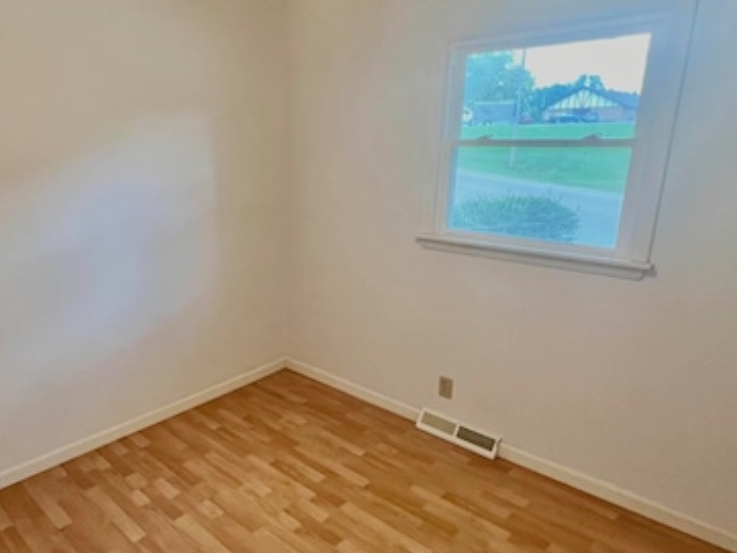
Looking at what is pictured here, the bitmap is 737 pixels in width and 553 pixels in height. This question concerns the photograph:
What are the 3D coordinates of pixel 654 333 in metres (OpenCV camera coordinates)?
(1.11, 0.24, 2.26)

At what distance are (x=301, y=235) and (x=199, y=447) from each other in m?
1.48

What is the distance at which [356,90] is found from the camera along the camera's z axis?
2.85 metres

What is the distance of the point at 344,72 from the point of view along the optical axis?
2.88 meters

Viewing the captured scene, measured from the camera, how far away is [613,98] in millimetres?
2216

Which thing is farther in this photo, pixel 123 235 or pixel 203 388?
pixel 203 388

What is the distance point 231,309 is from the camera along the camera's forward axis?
10.2ft

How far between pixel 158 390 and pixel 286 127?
1.82 meters

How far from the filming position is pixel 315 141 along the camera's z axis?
10.1ft

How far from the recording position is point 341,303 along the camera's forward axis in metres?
3.21

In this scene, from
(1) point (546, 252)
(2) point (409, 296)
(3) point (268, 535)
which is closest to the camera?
(3) point (268, 535)

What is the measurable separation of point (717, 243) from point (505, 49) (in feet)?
3.78

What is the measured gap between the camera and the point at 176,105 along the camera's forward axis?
8.39 ft

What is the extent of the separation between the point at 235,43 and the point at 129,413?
2.17 meters

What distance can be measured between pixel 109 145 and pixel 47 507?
5.62 feet

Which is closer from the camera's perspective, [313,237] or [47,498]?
[47,498]

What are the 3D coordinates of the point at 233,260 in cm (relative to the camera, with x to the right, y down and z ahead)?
(-87, -10, 306)

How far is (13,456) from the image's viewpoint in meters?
2.14

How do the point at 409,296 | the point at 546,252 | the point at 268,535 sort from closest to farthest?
1. the point at 268,535
2. the point at 546,252
3. the point at 409,296

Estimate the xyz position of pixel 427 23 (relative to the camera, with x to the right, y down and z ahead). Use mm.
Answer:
(250, -1213, 2555)

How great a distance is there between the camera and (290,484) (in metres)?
2.35

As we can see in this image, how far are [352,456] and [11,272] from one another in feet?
6.16

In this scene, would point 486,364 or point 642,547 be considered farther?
point 486,364
